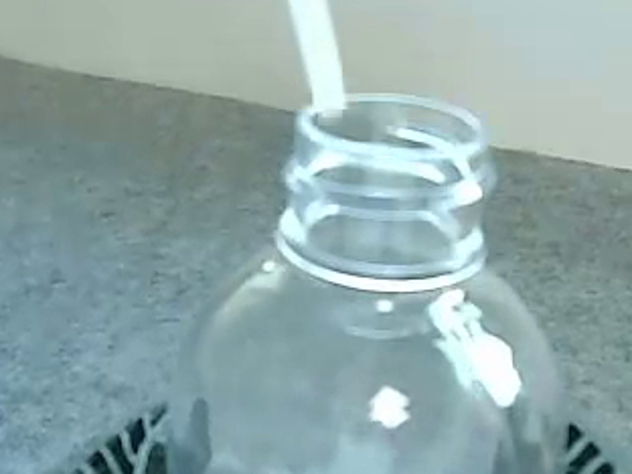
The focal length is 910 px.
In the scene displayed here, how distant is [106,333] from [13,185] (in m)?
0.157

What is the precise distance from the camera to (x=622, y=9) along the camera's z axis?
1.406 ft

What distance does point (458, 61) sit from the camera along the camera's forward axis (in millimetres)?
484

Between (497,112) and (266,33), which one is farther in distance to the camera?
(266,33)

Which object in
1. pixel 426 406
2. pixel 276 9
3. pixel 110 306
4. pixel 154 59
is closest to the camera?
pixel 426 406

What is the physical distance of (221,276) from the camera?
396 mm

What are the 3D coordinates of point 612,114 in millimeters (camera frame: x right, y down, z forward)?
(146, -60, 453)

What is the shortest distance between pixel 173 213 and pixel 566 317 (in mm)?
195

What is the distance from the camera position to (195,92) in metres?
0.585

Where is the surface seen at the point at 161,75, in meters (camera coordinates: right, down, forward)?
(-0.102, -0.106, 0.599)

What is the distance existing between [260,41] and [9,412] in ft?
0.967

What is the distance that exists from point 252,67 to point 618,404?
32.5 centimetres

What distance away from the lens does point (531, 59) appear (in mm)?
462

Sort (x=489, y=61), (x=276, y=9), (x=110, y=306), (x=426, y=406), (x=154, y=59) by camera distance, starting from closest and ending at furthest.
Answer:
(x=426, y=406) < (x=110, y=306) < (x=489, y=61) < (x=276, y=9) < (x=154, y=59)

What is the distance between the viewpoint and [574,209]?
429mm

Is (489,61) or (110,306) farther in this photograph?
(489,61)

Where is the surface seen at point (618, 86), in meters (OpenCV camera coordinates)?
(0.146, -0.073, 0.445)

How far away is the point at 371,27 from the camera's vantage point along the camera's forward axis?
1.647 ft

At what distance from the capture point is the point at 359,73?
51.8cm

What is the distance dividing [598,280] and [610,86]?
11.8 centimetres

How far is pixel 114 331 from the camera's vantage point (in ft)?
1.199
